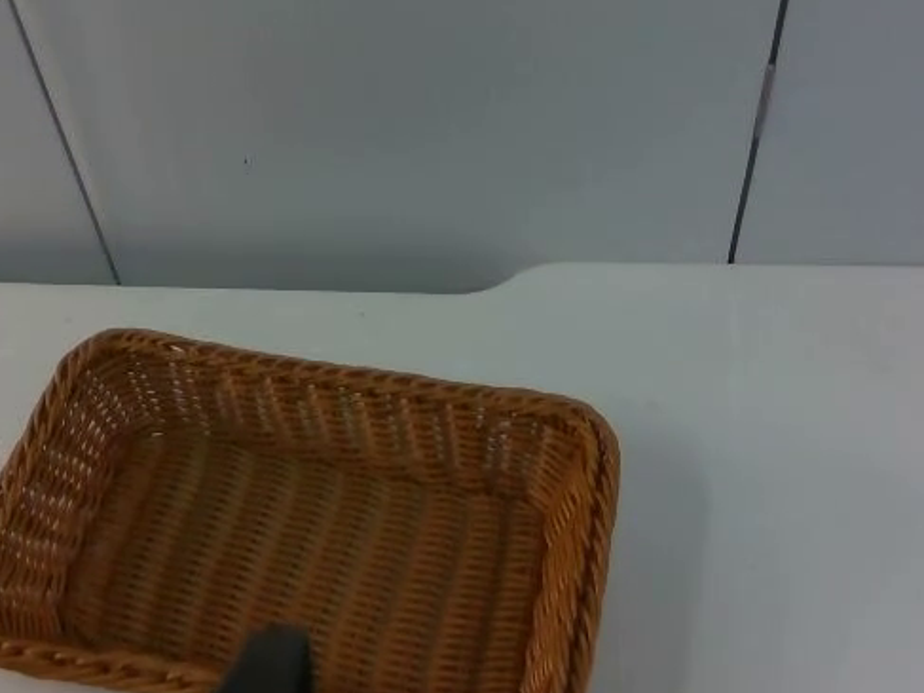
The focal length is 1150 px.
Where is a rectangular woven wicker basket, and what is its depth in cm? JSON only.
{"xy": [194, 494], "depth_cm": 62.8}
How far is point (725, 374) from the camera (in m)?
0.660
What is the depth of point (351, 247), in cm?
74.5
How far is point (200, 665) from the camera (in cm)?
55.9
